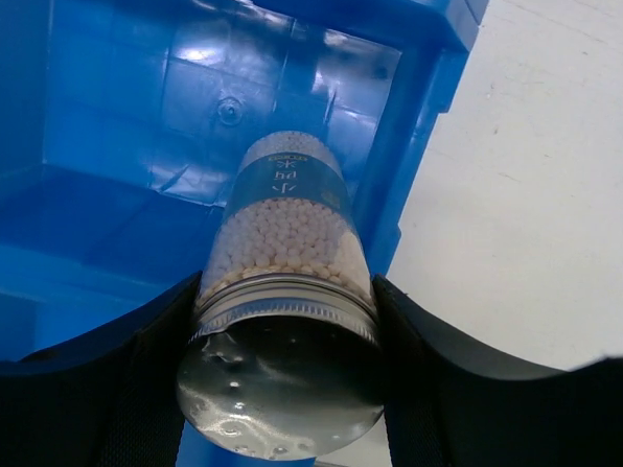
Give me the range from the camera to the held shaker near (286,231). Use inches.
It's roughly 4.7 in from the lens.

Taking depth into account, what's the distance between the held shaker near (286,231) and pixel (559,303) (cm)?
The distance is about 29.0 cm.

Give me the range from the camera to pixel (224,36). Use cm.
Depth: 24.1 cm.

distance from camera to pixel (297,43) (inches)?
Roughly 9.6 in.

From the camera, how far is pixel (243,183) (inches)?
Approximately 6.3 in.

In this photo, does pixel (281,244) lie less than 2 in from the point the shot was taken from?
nope

